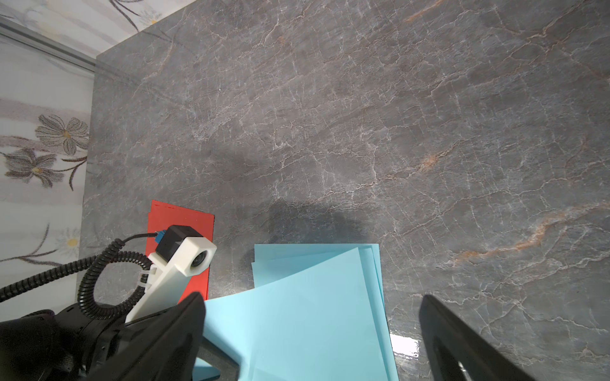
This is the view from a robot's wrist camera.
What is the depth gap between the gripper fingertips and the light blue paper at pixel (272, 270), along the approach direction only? 6.8 inches
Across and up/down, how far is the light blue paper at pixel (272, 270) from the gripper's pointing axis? 2.3 inches to the left, 6.4 inches down
